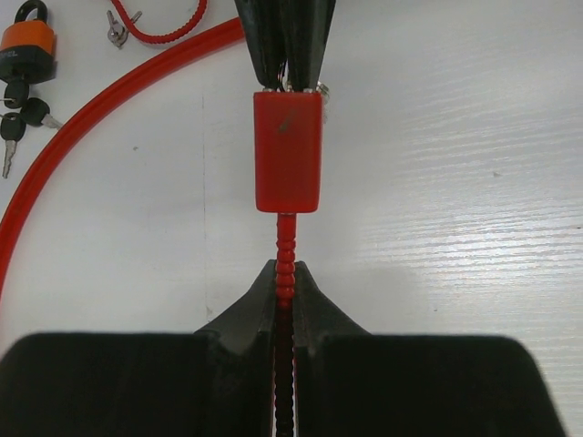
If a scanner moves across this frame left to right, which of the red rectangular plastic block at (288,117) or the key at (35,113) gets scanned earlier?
The key
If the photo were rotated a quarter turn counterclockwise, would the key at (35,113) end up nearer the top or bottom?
Bottom
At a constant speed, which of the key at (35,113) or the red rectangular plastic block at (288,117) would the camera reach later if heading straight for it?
The key
